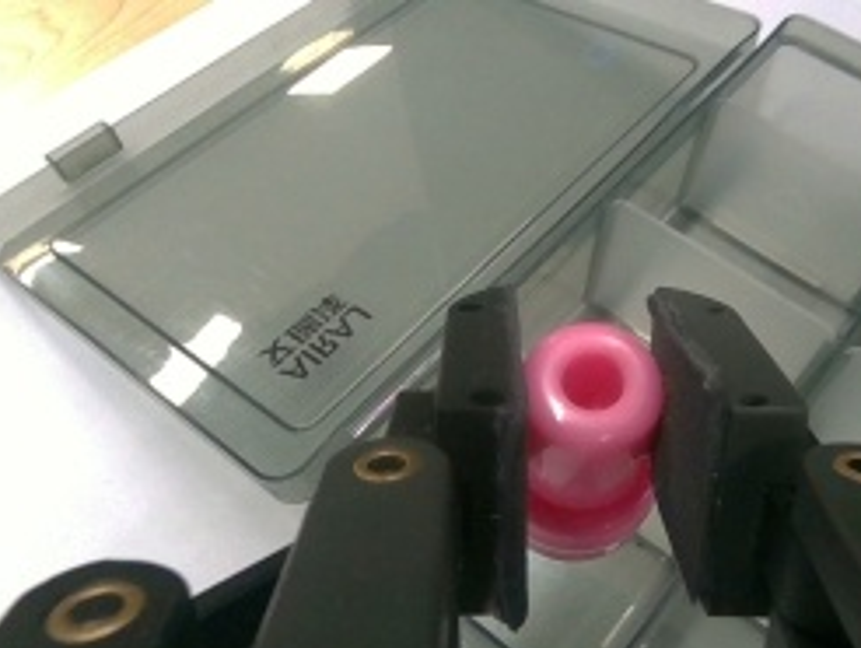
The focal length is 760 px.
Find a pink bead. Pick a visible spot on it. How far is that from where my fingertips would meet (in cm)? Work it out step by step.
Where the fingertips would meet: at (569, 387), depth ~ 10.8 cm
Pink bead: at (589, 436), depth ~ 10.3 cm
Forward = object depth - fingertip depth = 10.3 - 10.8 = -0.5 cm
Right of the fingertips ~ 0.3 cm
Down from the fingertips ~ 0.7 cm
Total distance = sqrt(forward**2 + right**2 + down**2) = sqrt((-0.5)**2 + 0.3**2 + 0.7**2) = 0.9 cm
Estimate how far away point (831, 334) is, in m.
0.164
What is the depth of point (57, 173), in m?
0.228
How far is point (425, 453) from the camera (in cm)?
8.1
